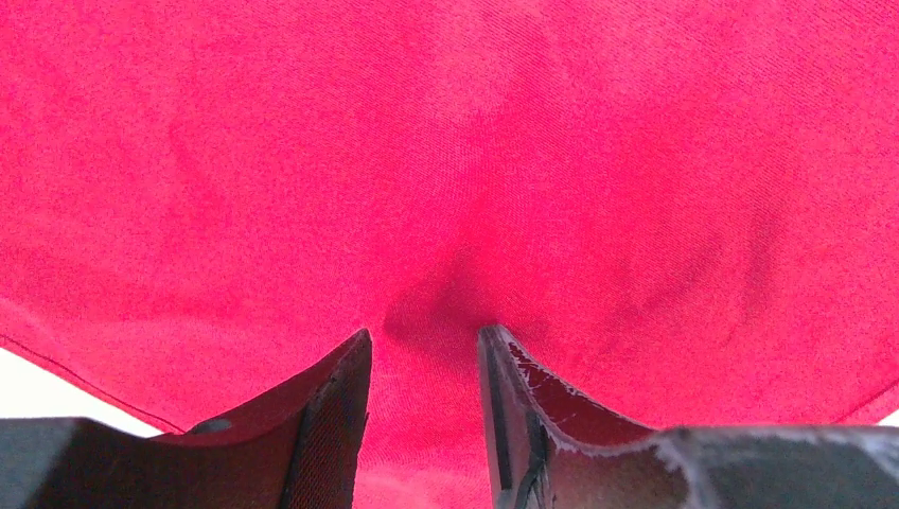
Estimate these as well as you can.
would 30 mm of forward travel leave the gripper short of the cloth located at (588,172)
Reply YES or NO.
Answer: NO.
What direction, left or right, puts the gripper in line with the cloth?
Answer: Right.
